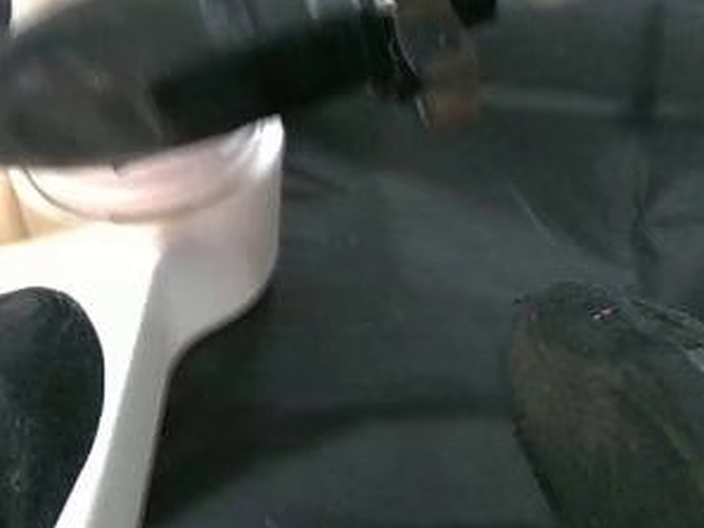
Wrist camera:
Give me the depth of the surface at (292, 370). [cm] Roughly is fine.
22
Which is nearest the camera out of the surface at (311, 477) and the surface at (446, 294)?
surface at (311, 477)
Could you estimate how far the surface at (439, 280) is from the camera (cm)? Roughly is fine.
24
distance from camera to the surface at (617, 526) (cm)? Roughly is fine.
8
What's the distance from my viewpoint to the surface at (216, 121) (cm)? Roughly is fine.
14
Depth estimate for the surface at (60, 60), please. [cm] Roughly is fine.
14
